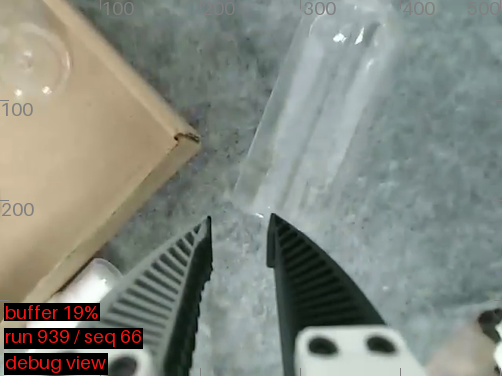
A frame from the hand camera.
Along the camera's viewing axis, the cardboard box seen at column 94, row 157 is 18 centimeters out.
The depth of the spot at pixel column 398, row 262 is 17 centimeters.
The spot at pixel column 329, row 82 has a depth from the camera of 16 centimeters.
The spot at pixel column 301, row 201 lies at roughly 17 centimeters from the camera.
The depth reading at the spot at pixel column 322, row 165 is 17 centimeters.
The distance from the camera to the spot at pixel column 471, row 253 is 17 centimeters.
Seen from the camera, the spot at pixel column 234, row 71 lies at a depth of 17 centimeters.
